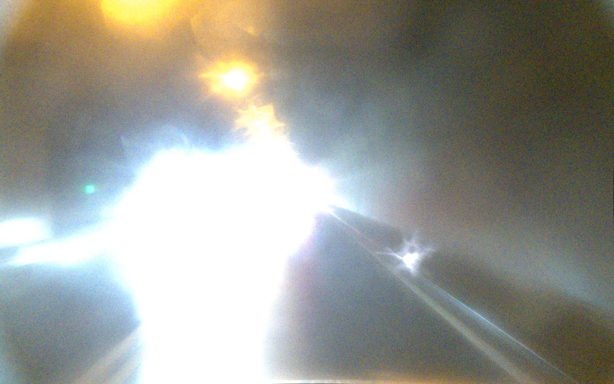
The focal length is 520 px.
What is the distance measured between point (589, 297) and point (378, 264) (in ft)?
16.0

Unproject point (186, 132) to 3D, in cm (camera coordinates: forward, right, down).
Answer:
(3545, -860, -371)

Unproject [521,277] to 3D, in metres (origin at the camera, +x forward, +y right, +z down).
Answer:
(7.80, 3.16, 1.28)

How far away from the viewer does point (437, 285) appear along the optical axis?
27.2ft

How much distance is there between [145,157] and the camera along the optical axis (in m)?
34.9

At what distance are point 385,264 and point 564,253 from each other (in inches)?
167

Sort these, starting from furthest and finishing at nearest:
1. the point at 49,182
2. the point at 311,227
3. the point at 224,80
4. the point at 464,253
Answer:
the point at 311,227, the point at 224,80, the point at 49,182, the point at 464,253

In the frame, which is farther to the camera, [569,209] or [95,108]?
[95,108]

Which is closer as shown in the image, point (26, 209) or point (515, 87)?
point (515, 87)

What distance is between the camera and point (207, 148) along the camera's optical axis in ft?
117

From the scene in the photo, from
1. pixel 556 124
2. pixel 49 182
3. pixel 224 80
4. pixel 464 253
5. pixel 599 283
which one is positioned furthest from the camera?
pixel 224 80

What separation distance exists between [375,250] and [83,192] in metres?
14.8

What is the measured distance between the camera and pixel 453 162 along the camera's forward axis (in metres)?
12.2

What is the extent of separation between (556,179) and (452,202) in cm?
487

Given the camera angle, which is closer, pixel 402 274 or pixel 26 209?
pixel 402 274

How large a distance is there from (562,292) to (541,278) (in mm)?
529

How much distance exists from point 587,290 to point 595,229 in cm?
72

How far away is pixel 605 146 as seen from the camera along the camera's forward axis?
6116 millimetres

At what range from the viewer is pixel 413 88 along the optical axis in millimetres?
14290

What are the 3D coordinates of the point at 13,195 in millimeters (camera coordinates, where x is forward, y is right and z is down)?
(12299, -7103, 146)

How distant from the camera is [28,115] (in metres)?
13.2

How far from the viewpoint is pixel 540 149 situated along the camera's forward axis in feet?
25.6

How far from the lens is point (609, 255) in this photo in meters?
5.91
